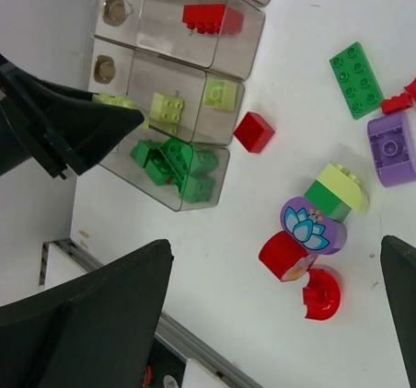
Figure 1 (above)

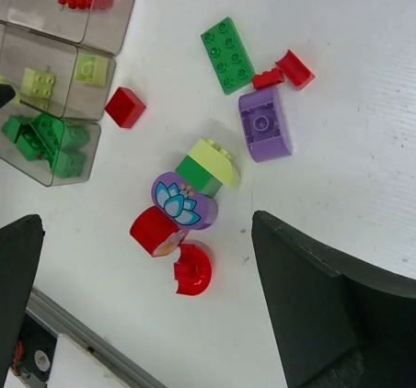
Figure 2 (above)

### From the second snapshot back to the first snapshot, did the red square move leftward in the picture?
No.

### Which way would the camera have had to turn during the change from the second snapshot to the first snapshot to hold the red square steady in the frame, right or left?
Right.

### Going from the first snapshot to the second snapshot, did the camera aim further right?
Yes.

